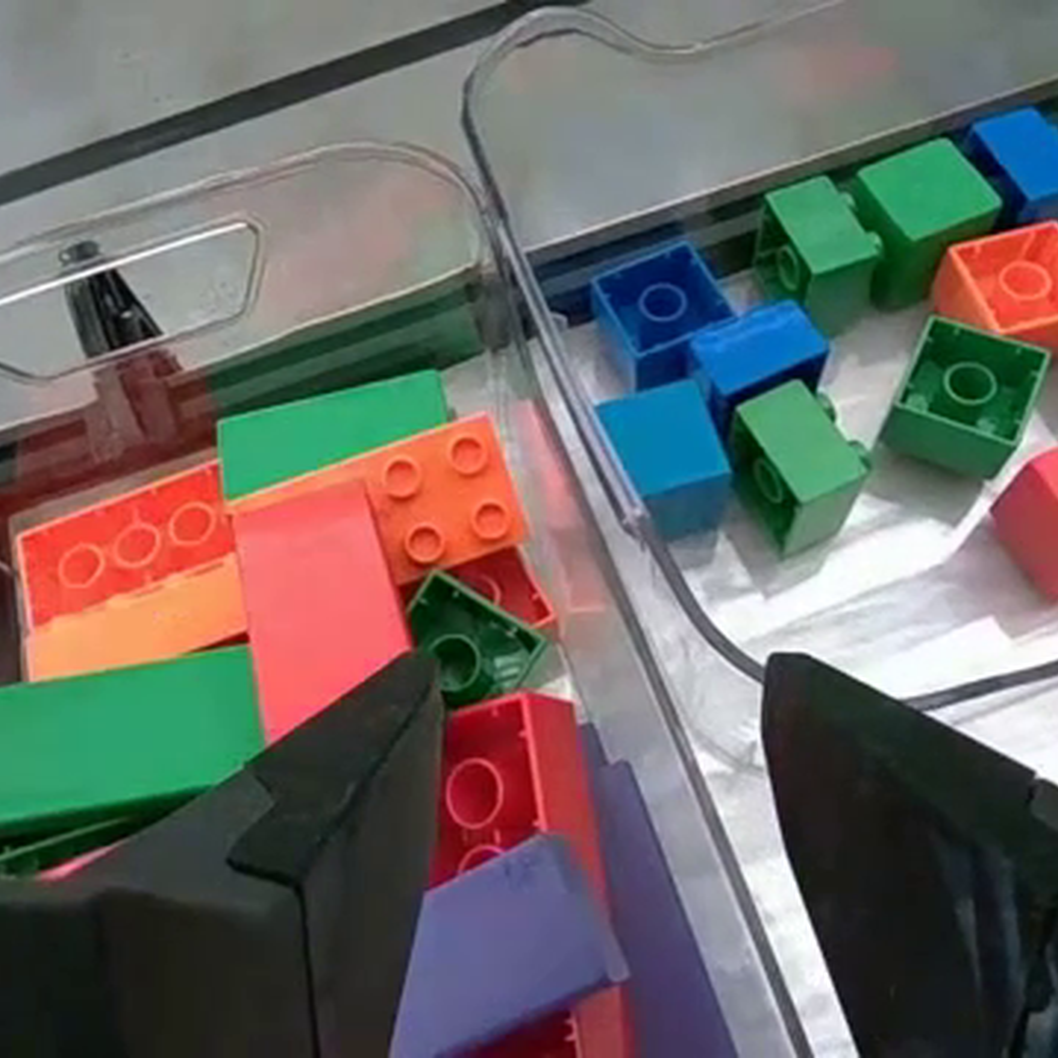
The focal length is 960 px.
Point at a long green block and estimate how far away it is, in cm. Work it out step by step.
Position in the image: (92, 747)
Edge pixels: (81, 676), (106, 815)
Span in the image = √((106 − 81)² + (815 − 676)²) = 141 px
Real span ≈ 3.1 cm
Distance = focal length × real span ÷ span in the image = 960 × 3.1 ÷ 141 = 21.1 cm
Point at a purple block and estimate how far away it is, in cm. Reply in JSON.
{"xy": [518, 950], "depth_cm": 14.9}
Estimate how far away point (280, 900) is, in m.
0.058
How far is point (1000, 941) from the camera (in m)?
0.062
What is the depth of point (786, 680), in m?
0.098
